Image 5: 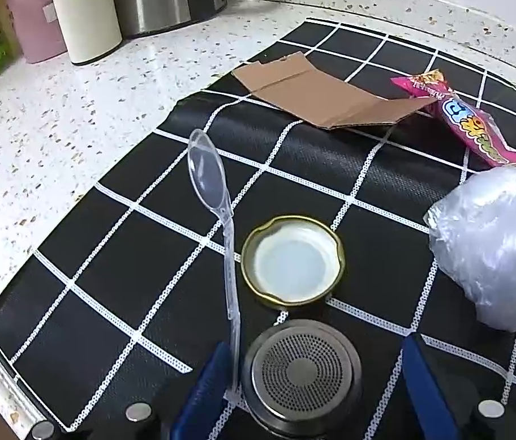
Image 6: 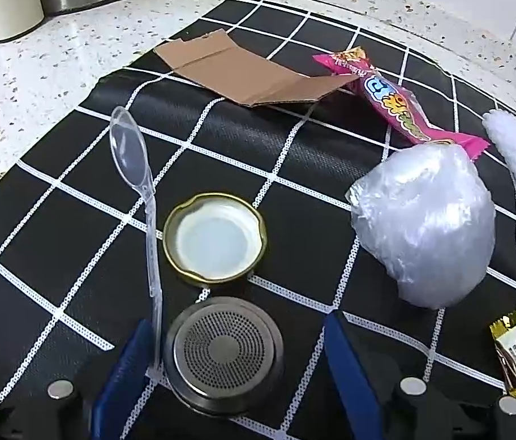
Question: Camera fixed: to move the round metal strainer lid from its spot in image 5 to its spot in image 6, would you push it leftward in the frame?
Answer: yes

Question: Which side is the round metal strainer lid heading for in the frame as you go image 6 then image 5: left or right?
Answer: right

